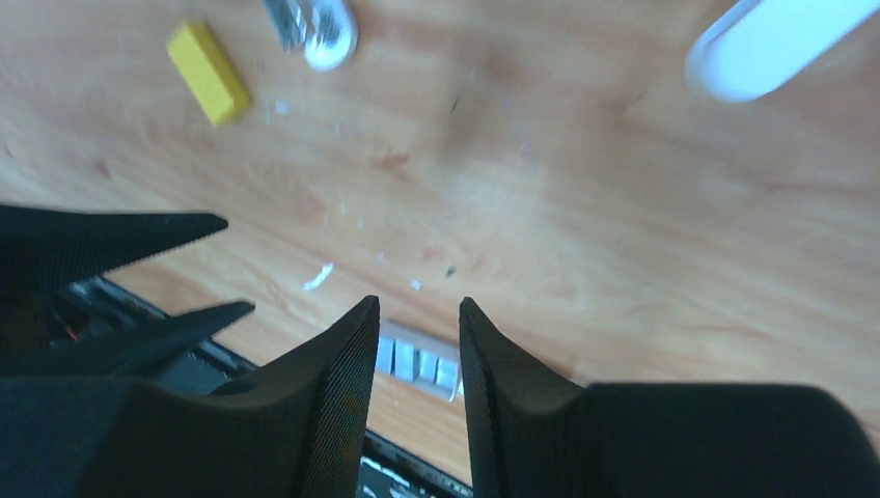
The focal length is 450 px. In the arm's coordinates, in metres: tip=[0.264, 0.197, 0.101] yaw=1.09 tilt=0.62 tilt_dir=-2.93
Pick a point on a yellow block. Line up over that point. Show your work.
Yellow block: pixel (199, 59)
Going straight down, the gripper lands at: (498, 223)
Offset right in the picture ≈ -0.173 m
Offset up in the picture ≈ 0.076 m
Picture right, in the arm's axes = (cos(yaw), sin(yaw)) = (cos(1.09), sin(1.09)) = (0.462, 0.887)
Picture up, in the arm's axes = (-sin(yaw), cos(yaw)) = (-0.887, 0.462)
Move = offset right * picture right + offset up * picture up = -0.173 * (0.462, 0.887) + 0.076 * (-0.887, 0.462) = (-0.147, -0.118) m
New position = tip + move = (0.264, 0.197) + (-0.147, -0.118) = (0.117, 0.079) m
Length of the move = sqrt((-0.147)^2 + (-0.118)^2) = 0.189 m
Lined up already (within 0.02 m)? 0.189 >= 0.02, so no
